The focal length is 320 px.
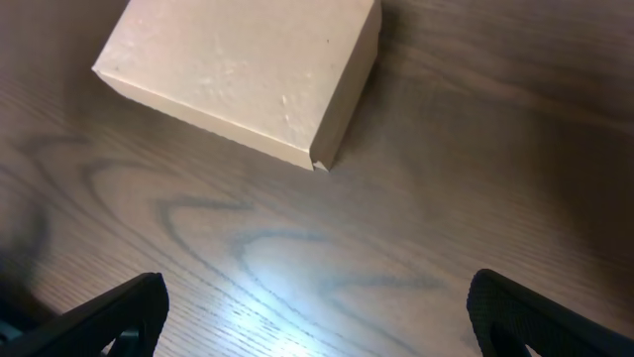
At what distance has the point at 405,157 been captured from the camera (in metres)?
0.31

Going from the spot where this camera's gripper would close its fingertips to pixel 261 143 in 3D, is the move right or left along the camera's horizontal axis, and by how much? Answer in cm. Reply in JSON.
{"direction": "left", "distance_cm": 4.1}

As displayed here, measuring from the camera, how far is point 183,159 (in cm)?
35.4

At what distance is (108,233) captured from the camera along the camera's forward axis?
35.8 centimetres

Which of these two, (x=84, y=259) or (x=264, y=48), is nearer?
(x=264, y=48)

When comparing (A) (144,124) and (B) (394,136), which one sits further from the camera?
(A) (144,124)

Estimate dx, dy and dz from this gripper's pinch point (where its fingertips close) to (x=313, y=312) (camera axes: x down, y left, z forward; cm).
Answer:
(9.5, 0.0, 21.1)

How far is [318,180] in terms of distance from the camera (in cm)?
32.4

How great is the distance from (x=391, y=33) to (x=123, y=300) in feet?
1.11

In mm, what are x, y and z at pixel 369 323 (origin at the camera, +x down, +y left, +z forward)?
(136, -51, 296)

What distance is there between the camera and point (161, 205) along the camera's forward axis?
0.35 meters

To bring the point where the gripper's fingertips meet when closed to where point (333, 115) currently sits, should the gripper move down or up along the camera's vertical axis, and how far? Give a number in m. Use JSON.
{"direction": "up", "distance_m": 0.082}

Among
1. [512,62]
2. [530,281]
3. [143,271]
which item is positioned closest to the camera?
[530,281]

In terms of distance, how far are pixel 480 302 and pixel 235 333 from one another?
0.29m

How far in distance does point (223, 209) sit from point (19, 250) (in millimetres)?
260

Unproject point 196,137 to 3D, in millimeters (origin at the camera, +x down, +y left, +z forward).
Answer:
(-44, 130, 355)

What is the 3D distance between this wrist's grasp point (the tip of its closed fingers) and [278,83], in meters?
0.17

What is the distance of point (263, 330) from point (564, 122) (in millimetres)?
344

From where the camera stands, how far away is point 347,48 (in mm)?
228

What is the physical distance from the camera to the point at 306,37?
235mm

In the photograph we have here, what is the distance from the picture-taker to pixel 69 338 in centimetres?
6.1

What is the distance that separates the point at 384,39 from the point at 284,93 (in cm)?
16.5

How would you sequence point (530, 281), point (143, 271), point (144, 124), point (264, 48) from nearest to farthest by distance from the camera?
point (264, 48)
point (530, 281)
point (143, 271)
point (144, 124)

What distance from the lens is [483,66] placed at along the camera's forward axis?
31.2 cm

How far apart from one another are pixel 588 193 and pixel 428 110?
0.16 metres

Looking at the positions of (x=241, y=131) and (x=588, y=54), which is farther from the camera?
(x=588, y=54)

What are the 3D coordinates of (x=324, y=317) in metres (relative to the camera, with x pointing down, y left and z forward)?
(0.133, -0.010, 0.304)
